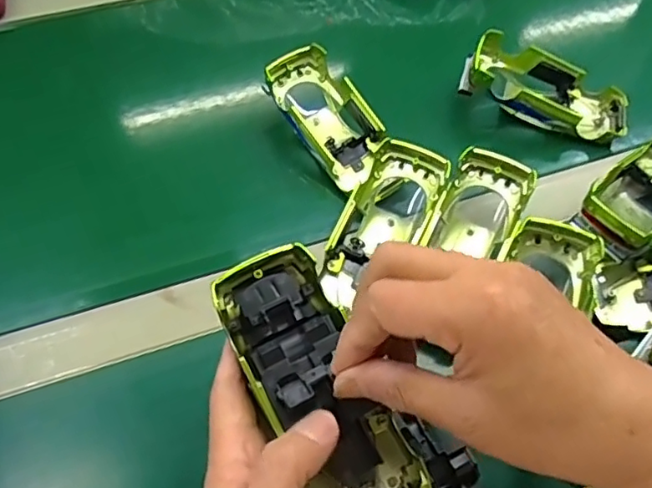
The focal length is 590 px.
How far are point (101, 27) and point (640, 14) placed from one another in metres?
0.751

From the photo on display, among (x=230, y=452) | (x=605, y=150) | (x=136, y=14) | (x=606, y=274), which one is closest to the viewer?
(x=230, y=452)

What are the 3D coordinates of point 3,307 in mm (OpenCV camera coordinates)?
(-215, 43, 394)

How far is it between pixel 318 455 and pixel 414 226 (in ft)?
0.681

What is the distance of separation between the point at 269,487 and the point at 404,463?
0.081m

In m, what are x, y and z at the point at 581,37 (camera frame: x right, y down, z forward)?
(0.406, -0.329, 0.938)

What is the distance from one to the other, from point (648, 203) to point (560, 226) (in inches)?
4.48

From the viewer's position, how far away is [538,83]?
0.494 meters

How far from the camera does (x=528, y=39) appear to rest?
0.999 metres

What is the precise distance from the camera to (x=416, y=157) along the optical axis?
1.329ft

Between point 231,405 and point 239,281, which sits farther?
point 239,281

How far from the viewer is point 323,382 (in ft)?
0.870

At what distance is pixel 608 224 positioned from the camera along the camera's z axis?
37.8cm

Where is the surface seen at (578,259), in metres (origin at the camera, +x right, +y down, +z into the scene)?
(0.161, 0.010, 0.376)

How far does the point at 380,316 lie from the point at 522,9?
0.935 metres

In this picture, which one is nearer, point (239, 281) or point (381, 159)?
point (239, 281)

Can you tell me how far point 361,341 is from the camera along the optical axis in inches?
9.68

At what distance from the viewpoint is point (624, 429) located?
0.209 metres

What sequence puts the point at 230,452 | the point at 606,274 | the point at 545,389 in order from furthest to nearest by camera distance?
1. the point at 606,274
2. the point at 230,452
3. the point at 545,389

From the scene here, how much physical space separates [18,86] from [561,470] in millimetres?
576

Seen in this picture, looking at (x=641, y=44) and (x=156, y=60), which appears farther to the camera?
(x=641, y=44)

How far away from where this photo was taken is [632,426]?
0.684 ft

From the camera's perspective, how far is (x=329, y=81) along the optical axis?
46.6 cm
